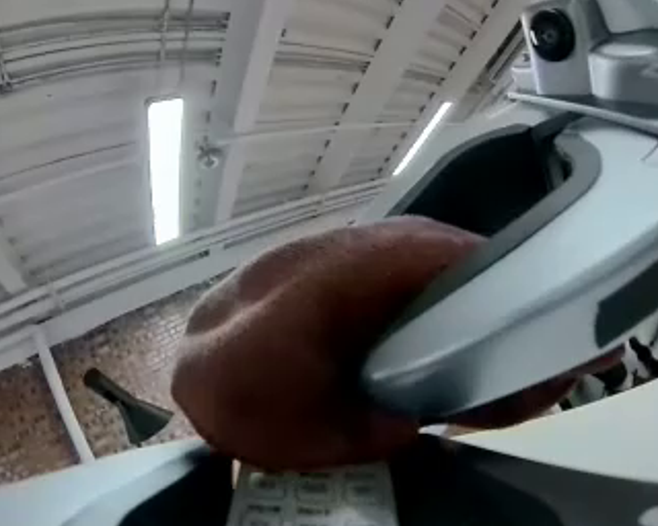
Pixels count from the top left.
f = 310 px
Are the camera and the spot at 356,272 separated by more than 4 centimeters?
Yes.
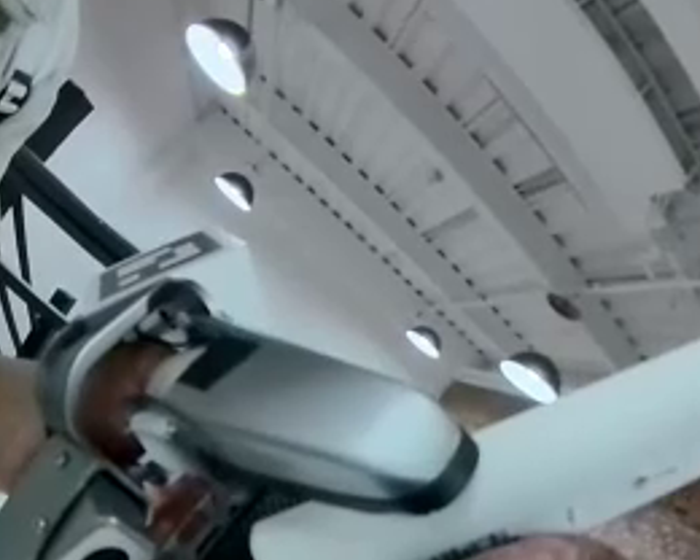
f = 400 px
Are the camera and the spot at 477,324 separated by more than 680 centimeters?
No.
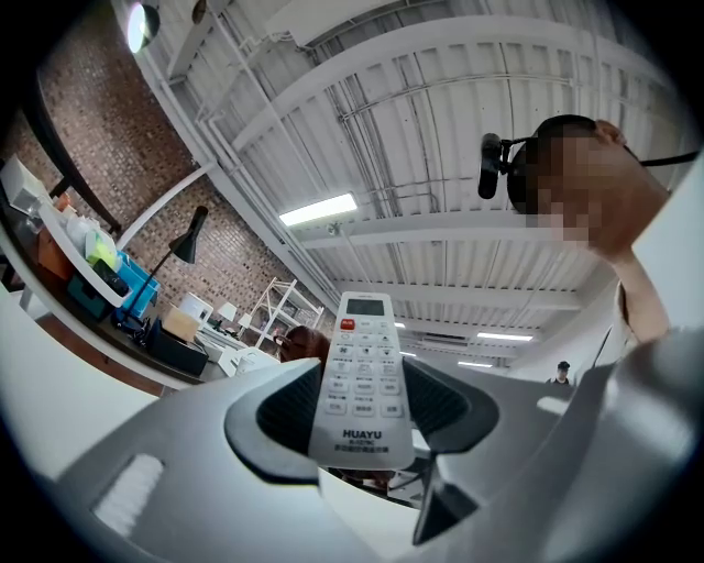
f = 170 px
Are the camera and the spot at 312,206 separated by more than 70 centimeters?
Yes.
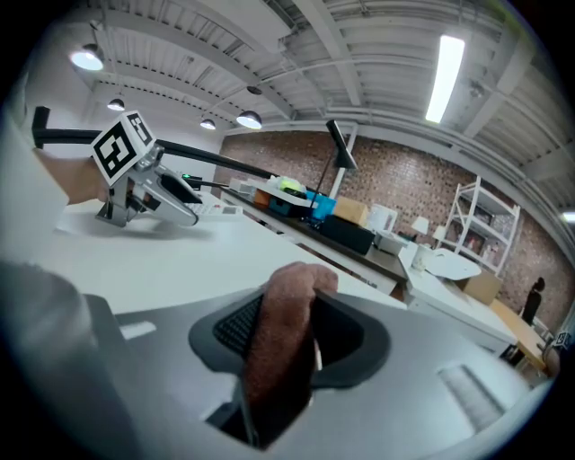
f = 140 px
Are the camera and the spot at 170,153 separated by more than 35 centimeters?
Yes.
